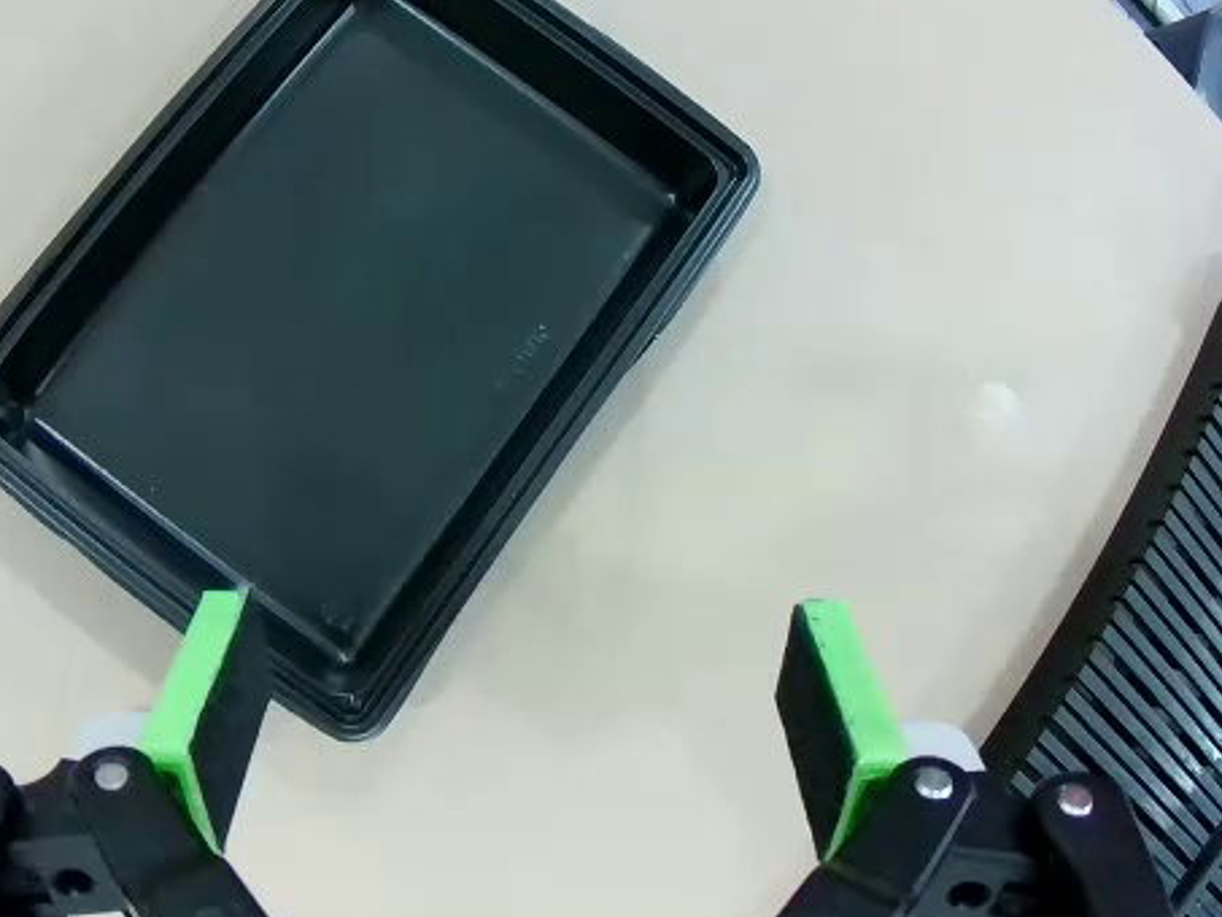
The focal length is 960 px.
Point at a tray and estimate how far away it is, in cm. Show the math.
Pixel: (298, 370)
Edges: (133, 148), (561, 454)
Span in pixels = sqrt((561 - 133)^2 + (454 - 148)^2) = 526 px
Actual span: about 13.5 cm
Distance from the camera = focal length * actual span / span in pixels = 960 * 13.5 / 526 = 24.6 cm
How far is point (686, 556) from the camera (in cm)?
26.8
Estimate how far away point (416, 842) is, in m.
0.244
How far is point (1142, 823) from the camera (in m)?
0.258
